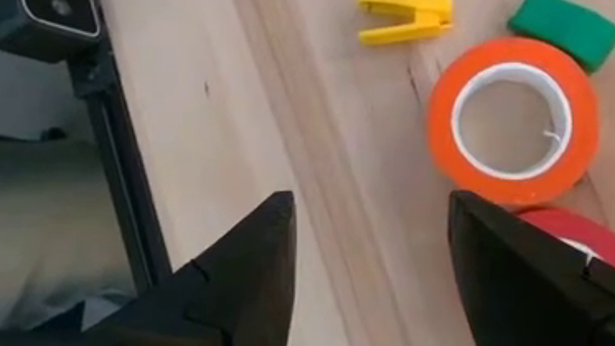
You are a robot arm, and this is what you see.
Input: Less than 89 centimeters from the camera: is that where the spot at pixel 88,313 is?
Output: Yes
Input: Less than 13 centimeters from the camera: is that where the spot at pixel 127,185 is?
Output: No
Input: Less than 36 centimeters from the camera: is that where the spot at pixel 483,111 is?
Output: Yes
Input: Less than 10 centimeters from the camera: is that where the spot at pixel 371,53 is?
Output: No
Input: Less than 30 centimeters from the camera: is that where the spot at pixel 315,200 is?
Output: Yes
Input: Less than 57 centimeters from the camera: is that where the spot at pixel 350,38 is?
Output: Yes
